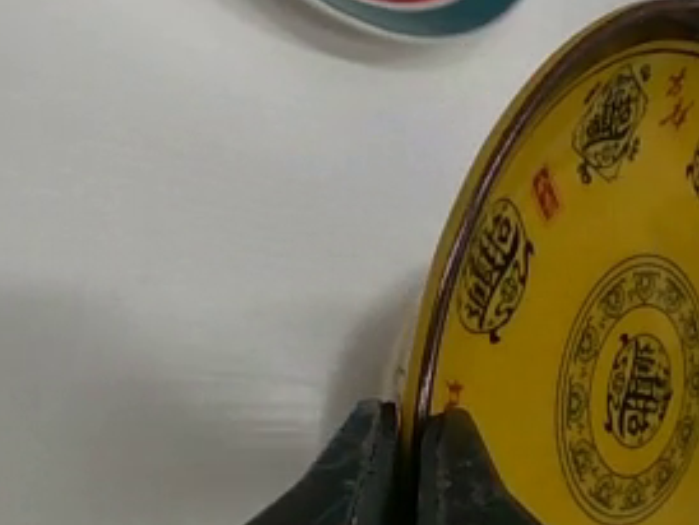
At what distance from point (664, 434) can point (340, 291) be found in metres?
0.169

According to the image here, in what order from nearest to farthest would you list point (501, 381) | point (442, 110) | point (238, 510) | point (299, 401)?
point (501, 381) → point (238, 510) → point (299, 401) → point (442, 110)

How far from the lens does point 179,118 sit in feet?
1.090

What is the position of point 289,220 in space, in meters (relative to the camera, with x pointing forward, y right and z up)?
(0.347, -0.020, 0.014)

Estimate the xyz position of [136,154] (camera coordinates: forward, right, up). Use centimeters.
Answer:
(32.0, -6.5, 3.3)

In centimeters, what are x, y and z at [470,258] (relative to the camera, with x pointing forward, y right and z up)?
(15.0, 1.8, 0.0)

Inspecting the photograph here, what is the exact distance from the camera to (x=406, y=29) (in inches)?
15.04

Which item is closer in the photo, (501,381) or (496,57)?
(501,381)

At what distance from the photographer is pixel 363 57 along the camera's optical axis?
0.387 metres

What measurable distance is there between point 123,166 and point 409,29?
128 millimetres

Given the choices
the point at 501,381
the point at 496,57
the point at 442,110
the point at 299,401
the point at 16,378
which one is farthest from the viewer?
the point at 496,57

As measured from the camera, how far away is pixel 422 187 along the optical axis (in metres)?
0.388

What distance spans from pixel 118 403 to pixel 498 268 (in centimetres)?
17.0

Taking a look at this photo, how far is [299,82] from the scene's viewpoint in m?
0.365

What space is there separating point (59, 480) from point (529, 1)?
299mm

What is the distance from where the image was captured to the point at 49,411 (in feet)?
0.933

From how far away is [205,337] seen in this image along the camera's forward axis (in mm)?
318

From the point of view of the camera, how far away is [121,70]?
12.77 inches

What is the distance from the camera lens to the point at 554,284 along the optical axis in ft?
0.562

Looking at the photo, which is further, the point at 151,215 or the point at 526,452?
the point at 151,215

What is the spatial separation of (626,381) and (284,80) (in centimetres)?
20.7

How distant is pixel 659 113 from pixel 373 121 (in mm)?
206

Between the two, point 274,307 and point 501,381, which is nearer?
point 501,381
